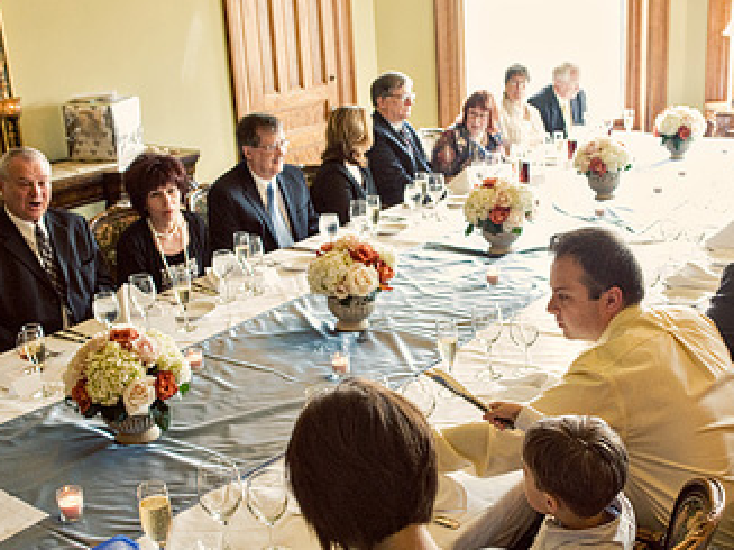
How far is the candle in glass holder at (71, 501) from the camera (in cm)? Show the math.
Opposite edges: (70, 484), (70, 522)
Physical size ≈ 8.5 cm
Size in the image = 522 − 484 = 38 px
Focal length ≈ 970 px
Depth = focal length × physical size ÷ size in the image = 970 × 8.5 ÷ 38 = 217.0 cm
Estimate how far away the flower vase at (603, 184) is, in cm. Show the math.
Opposite edges: (584, 174), (621, 174)
Physical size ≈ 17.8 cm
Size in the image = 621 − 584 = 37 px
Depth = focal length × physical size ÷ size in the image = 970 × 17.8 ÷ 37 = 466.6 cm
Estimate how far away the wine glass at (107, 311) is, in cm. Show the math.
Opposite edges: (105, 289), (105, 328)
Physical size ≈ 12.1 cm
Size in the image = 328 − 289 = 39 px
Depth = focal length × physical size ÷ size in the image = 970 × 12.1 ÷ 39 = 300.9 cm
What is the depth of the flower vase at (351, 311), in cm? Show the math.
Opposite edges: (327, 303), (375, 303)
Physical size ≈ 15.7 cm
Size in the image = 375 − 327 = 48 px
Depth = focal length × physical size ÷ size in the image = 970 × 15.7 ÷ 48 = 317.3 cm
